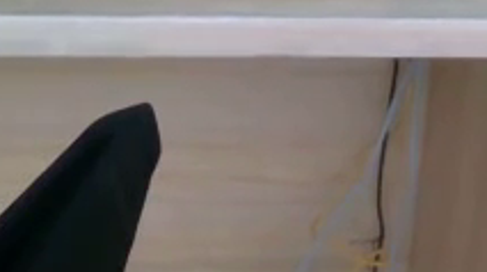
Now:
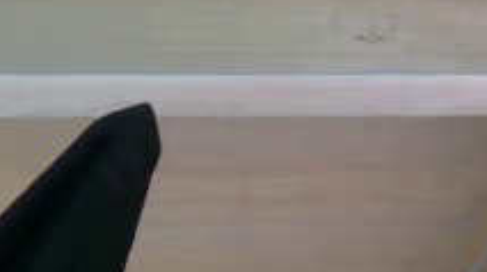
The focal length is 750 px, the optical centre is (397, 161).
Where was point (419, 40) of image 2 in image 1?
out of view
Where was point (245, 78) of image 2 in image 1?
out of view
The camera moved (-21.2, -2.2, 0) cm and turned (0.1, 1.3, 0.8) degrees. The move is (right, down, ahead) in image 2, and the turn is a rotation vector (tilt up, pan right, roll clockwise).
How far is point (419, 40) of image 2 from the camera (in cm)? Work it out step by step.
Same point in image 1: out of view, so can't triangulate
Depth ≈ 31.5 cm
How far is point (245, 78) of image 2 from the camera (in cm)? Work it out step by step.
Same point in image 1: out of view, so can't triangulate
Depth ≈ 28.5 cm
